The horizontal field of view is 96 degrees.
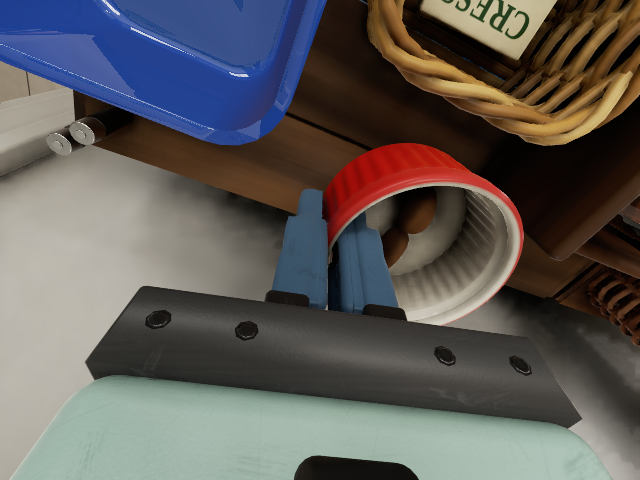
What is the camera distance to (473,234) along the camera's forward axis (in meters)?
0.152

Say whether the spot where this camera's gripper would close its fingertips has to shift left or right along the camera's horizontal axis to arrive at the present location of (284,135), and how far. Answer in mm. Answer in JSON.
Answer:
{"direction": "left", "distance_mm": 32}

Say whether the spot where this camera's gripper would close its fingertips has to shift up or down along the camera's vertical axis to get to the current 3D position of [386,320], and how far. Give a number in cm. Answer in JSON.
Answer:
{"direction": "down", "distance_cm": 3.2}

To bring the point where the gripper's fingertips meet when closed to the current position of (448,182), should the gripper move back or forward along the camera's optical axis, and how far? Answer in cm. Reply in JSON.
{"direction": "back", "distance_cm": 5.0}

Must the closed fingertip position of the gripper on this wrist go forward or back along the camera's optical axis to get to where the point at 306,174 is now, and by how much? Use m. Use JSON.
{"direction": "forward", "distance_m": 0.090}

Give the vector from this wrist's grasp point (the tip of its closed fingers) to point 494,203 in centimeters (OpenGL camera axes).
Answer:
(6.7, 0.2, 3.5)

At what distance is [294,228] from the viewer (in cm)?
11.1

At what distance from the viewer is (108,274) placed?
237 mm

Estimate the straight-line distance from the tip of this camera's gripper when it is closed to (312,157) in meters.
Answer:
0.098

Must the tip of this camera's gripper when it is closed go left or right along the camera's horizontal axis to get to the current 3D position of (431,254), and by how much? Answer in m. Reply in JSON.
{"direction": "right", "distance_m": 0.062}

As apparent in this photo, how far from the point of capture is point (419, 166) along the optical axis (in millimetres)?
114

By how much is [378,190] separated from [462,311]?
0.084 metres

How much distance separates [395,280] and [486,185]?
0.284 ft

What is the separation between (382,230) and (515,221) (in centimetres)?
6.4

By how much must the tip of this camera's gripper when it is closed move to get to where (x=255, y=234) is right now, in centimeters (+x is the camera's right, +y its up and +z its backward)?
(-8.3, -0.6, -20.3)

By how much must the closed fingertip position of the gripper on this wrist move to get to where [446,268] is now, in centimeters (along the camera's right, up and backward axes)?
(6.8, -2.9, -1.3)

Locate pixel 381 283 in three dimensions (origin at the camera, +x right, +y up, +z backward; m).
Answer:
(0.020, -0.014, -0.094)

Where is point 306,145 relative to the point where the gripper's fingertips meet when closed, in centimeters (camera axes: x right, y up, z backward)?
(-1.5, 6.2, -7.6)

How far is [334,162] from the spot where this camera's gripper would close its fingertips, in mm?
99

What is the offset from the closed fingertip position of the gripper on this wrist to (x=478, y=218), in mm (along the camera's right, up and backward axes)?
(75, -2, 9)
